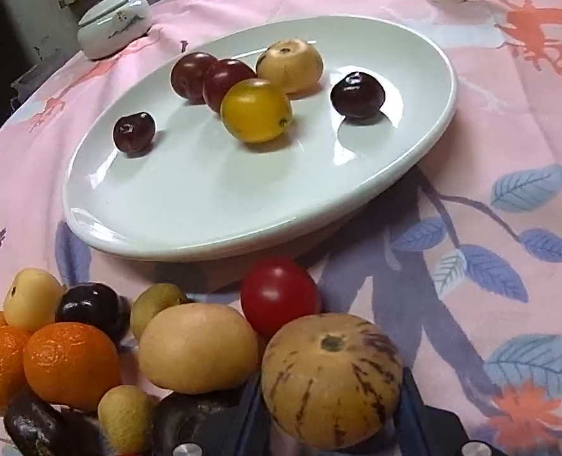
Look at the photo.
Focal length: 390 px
> what depth is the white oval plate seen at column 187, row 210 at
Round it.
In this image, the depth of the white oval plate seen at column 187, row 210 is roughly 8 inches.
> Seen from the camera, which is farther off, the small lidded white jar seen at column 115, row 25 or the surface at column 235, row 107?
When the small lidded white jar seen at column 115, row 25 and the surface at column 235, row 107 are compared by camera distance, the farther is the small lidded white jar seen at column 115, row 25.
> checking depth order, the tan purple-streaked melon seen at column 332, row 380 or the surface at column 356, row 243 nearer the camera?
The tan purple-streaked melon seen at column 332, row 380 and the surface at column 356, row 243 differ in depth, and the closer of them is the tan purple-streaked melon seen at column 332, row 380.
> Give me the range from the camera to the surface at column 238, row 44. Round it.
From the lens, the surface at column 238, row 44 is about 12 inches away.
> Between the white oval plate seen at column 187, row 210 and the surface at column 314, row 392, how far is it? Round it.
The straight-line distance between the surface at column 314, row 392 and the white oval plate seen at column 187, row 210 is 6 inches.
> How far does the tan purple-streaked melon seen at column 332, row 380 sit from the surface at column 238, row 44? Round it.
The surface at column 238, row 44 and the tan purple-streaked melon seen at column 332, row 380 sit about 12 inches from each other.
> How far is the small lidded white jar seen at column 115, row 25 to the surface at column 235, row 107? Round it.
The vector from the small lidded white jar seen at column 115, row 25 to the surface at column 235, row 107 has a length of 19 inches.
